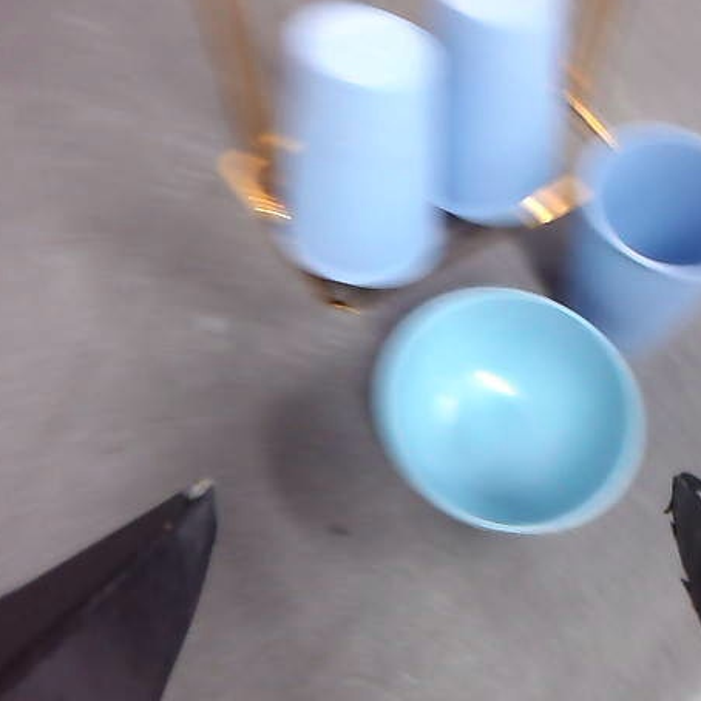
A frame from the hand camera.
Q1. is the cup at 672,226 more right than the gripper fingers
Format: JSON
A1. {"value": true}

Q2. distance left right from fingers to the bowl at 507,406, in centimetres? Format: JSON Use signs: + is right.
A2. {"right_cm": 3}

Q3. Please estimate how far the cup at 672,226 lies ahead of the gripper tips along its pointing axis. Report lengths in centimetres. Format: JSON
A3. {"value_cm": 26}

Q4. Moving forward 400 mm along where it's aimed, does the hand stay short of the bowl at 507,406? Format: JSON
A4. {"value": false}

